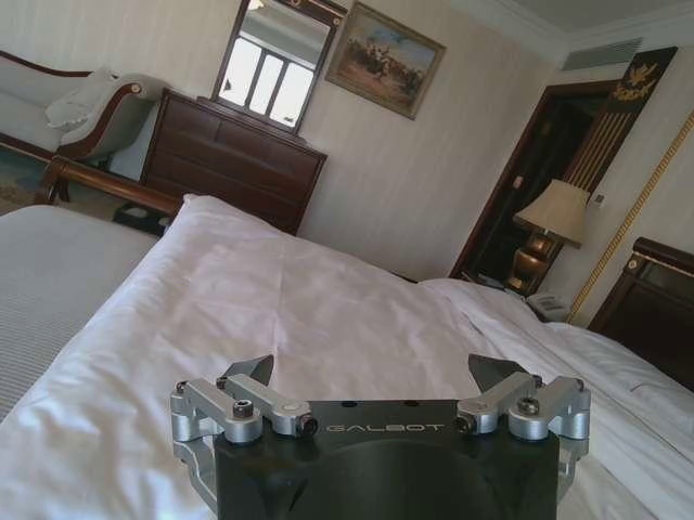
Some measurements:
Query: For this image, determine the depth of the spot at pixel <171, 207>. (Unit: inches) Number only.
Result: 62.7
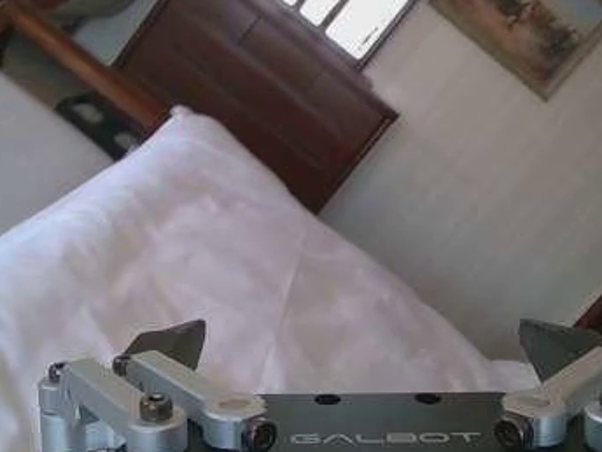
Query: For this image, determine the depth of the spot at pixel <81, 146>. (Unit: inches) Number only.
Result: 60.1
